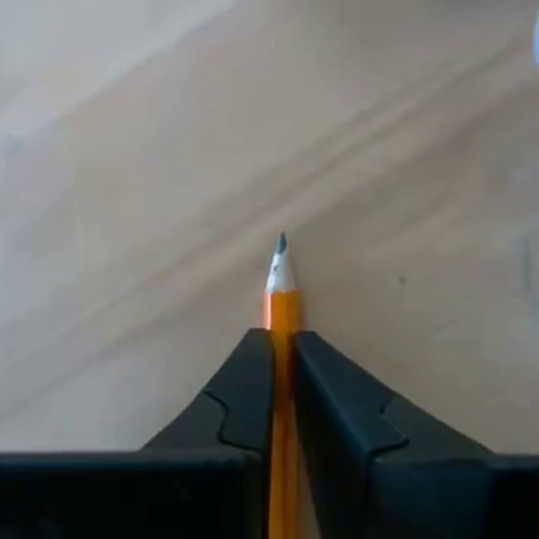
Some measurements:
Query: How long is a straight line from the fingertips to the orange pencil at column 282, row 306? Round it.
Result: About 2 centimetres.
